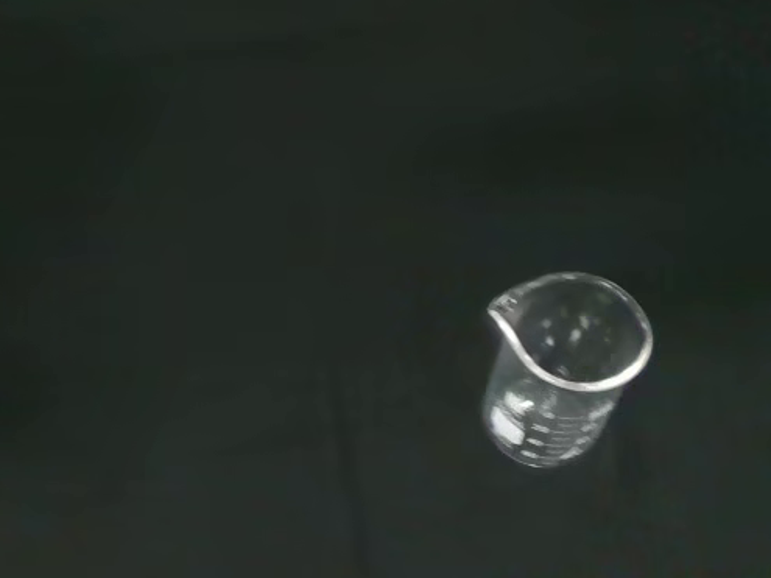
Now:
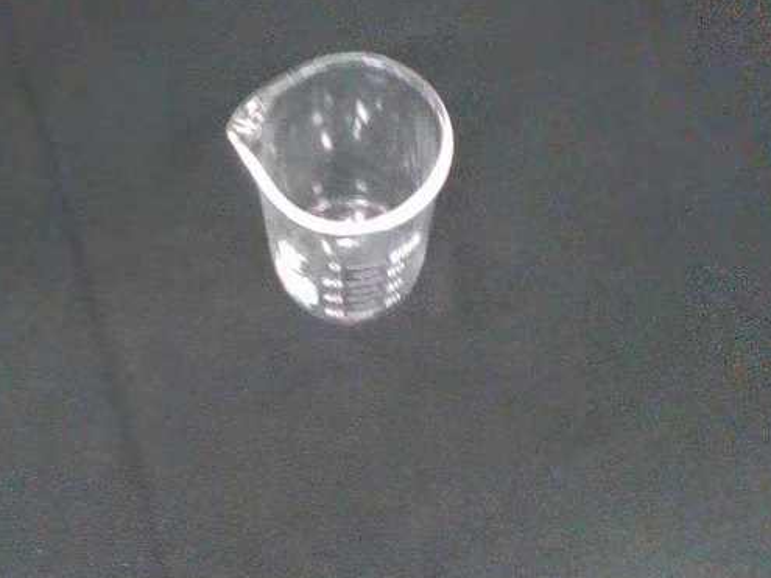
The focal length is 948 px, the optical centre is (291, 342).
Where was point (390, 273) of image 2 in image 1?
[583, 429]
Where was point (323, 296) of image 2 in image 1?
[527, 439]
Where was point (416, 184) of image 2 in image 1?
[610, 374]
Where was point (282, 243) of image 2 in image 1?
[512, 394]
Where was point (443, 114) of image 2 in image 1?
[644, 327]
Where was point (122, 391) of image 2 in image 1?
[360, 483]
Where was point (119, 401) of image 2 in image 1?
[357, 489]
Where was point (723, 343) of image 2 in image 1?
out of view
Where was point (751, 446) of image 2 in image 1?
out of view
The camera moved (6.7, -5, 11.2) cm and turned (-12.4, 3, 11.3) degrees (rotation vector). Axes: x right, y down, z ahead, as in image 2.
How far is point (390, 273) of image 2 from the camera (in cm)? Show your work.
Same point in image 1: (583, 429)
Lens distortion: small
Without the rotation = (583, 429) rotated by (12.4, -3, -11.3) degrees = (523, 170)
Shift in x = 523 - 390 = 133 px
Pixels from centre = 523 - 291 = 232 px
Depth = (focal length × move right - pixels from centre × move ahead) / shift = (948 × 6.7 - 232 × 11.2) / 133 = (6351.6 - 2598.4) / 133 = 3753.2 / 133 = 28.2 cm
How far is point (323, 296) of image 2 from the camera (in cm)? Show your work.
Same point in image 1: (527, 439)
Lens distortion: small
Without the rotation = (527, 439) rotated by (12.4, -3, -11.3) degrees = (470, 191)
Shift in x = 470 - 323 = 147 px
Pixels from centre = 470 - 291 = 179 px
Depth = (focal length × move right - pixels from centre × move ahead) / shift = (948 × 6.7 - 179 × 11.2) / 147 = (6351.6 - 2004.8) / 147 = 4346.8 / 147 = 29.6 cm
